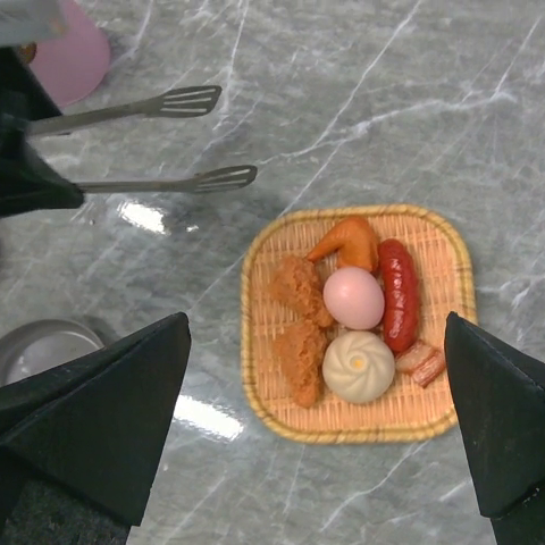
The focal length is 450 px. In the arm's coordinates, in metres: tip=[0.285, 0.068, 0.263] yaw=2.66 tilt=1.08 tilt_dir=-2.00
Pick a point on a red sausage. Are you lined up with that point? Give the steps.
Red sausage: pixel (401, 320)
Going straight down, the gripper lands at: (352, 347)
Gap right in the image ~ 0.039 m
Gap up in the image ~ 0.022 m
Image right, in the arm's axes = (cos(yaw), sin(yaw)) = (cos(2.66), sin(2.66)) = (-0.886, 0.463)
Image up, in the arm's axes = (-sin(yaw), cos(yaw)) = (-0.463, -0.886)
Move = gap right * image right + gap up * image up = 0.039 * (-0.886, 0.463) + 0.022 * (-0.463, -0.886) = (-0.045, -0.001) m
New position = tip + move = (0.285, 0.068) + (-0.045, -0.001) = (0.240, 0.067) m
Distance to move = sqrt((-0.045)**2 + (-0.001)**2) = 0.045 m
Lined up (within 0.02 m)? 0.045 >= 0.02, so no
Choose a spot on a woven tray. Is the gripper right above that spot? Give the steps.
Woven tray: pixel (410, 413)
Going straight down, the gripper lands at: (352, 347)
Gap right in the image ~ 0.046 m
Gap up in the image ~ -0.054 m
Image right, in the arm's axes = (cos(yaw), sin(yaw)) = (cos(2.66), sin(2.66)) = (-0.886, 0.463)
Image up, in the arm's axes = (-sin(yaw), cos(yaw)) = (-0.463, -0.886)
Move = gap right * image right + gap up * image up = 0.046 * (-0.886, 0.463) + (-0.054) * (-0.463, -0.886) = (-0.016, 0.069) m
New position = tip + move = (0.285, 0.068) + (-0.016, 0.069) = (0.269, 0.137) m
Distance to move = sqrt((-0.016)**2 + 0.069**2) = 0.071 m
Lined up (within 0.02 m)? 0.071 >= 0.02, so no
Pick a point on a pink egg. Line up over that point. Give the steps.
Pink egg: pixel (352, 292)
Going straight down, the gripper lands at: (352, 347)
Gap right in the image ~ 0.000 m
Gap up in the image ~ 0.043 m
Image right, in the arm's axes = (cos(yaw), sin(yaw)) = (cos(2.66), sin(2.66)) = (-0.886, 0.463)
Image up, in the arm's axes = (-sin(yaw), cos(yaw)) = (-0.463, -0.886)
Move = gap right * image right + gap up * image up = 0.000 * (-0.886, 0.463) + 0.043 * (-0.463, -0.886) = (-0.020, -0.038) m
New position = tip + move = (0.285, 0.068) + (-0.020, -0.038) = (0.265, 0.030) m
Distance to move = sqrt((-0.020)**2 + (-0.038)**2) = 0.043 m
Lined up before the move (within 0.02 m)? 0.043 >= 0.02, so no
